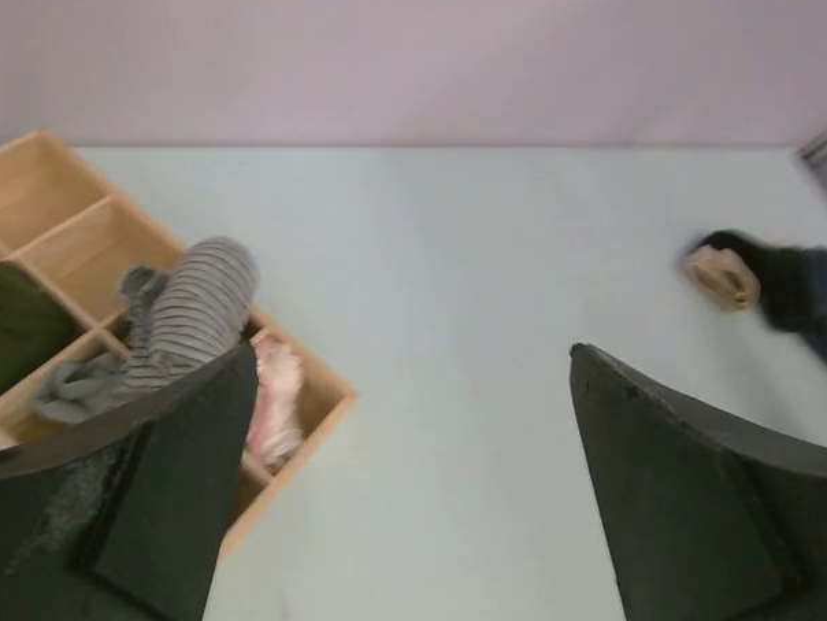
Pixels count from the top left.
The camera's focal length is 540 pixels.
1. To protect a centred gripper from the wooden box at (30,189), on which side should a bumper pad go, left or right? Return JSON.
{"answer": "left"}
2. From the wrist camera's view, on which side of the gripper, left or right, could another object sit while sharing the underwear at (196,313)'s side? Return JSON.
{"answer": "left"}
